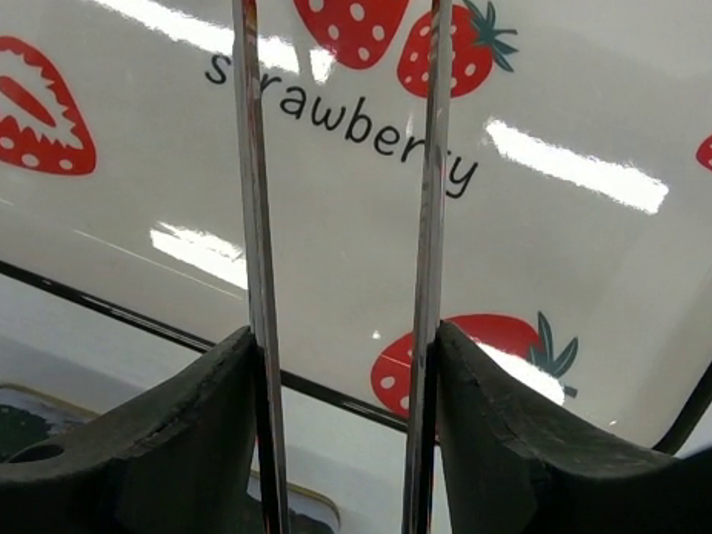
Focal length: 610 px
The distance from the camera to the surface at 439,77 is 8.6 in.
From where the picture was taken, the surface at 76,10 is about 8.6 in away.
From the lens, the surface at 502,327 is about 9.7 in away.
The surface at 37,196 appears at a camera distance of 9.4 in.
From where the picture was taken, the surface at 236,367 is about 4.6 in away.
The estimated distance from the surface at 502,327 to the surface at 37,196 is 7.6 in.
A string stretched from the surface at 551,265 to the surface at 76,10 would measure 7.9 in.
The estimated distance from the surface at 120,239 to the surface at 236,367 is 5.8 in.
